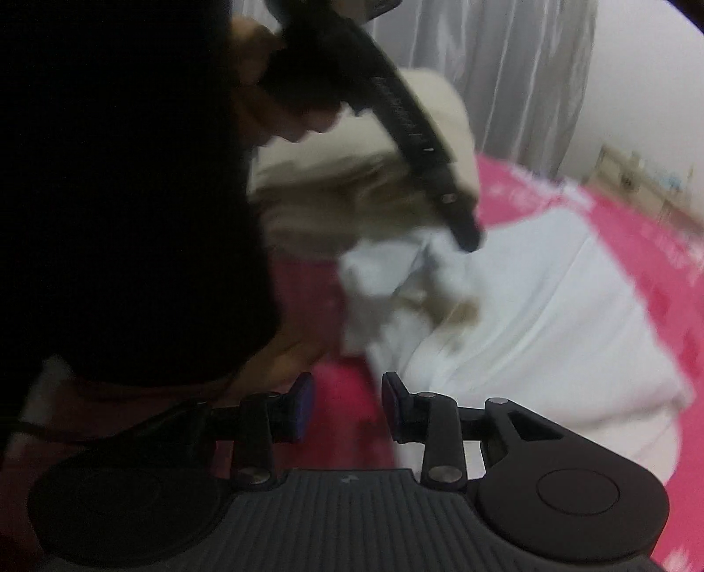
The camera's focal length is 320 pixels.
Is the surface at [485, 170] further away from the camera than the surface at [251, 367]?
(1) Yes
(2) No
1
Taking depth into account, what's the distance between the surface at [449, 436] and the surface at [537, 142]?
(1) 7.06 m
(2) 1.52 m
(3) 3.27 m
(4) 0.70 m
2
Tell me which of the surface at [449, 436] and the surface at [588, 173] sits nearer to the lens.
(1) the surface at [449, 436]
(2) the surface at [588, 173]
1
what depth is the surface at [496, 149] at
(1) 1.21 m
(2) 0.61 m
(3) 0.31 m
1
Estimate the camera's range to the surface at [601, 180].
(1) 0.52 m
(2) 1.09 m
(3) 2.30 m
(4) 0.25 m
2
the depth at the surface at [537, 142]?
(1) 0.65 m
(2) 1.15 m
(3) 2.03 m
2
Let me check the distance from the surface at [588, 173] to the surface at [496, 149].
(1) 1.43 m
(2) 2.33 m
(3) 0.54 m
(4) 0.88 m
3
